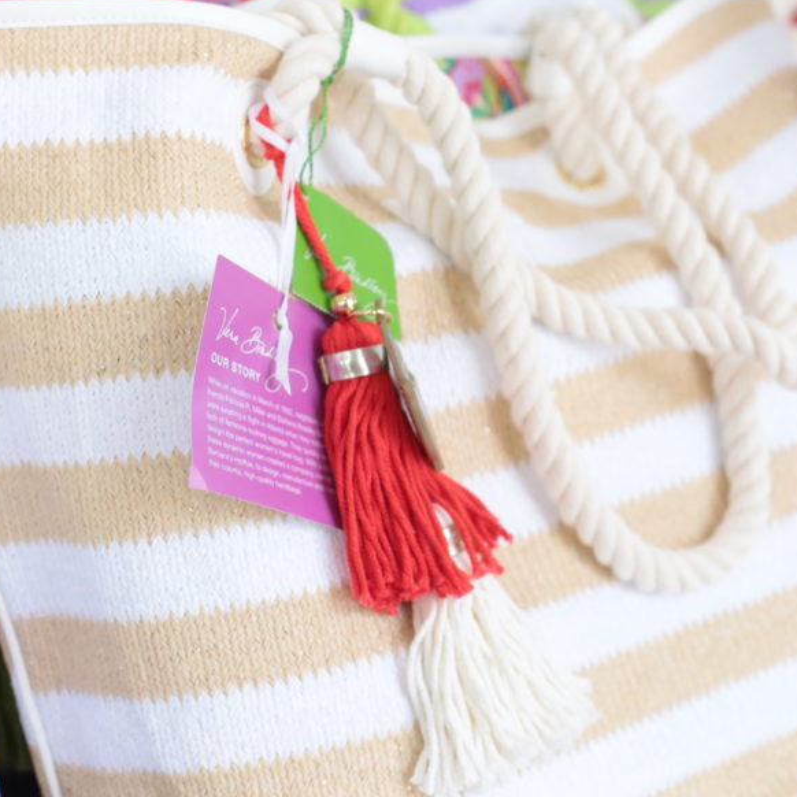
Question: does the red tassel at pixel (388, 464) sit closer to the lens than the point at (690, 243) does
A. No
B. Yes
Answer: B

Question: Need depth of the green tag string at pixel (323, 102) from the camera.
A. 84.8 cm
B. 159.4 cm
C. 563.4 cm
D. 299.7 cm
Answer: A

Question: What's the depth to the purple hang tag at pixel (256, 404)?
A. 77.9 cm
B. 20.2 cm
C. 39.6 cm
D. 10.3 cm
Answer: A

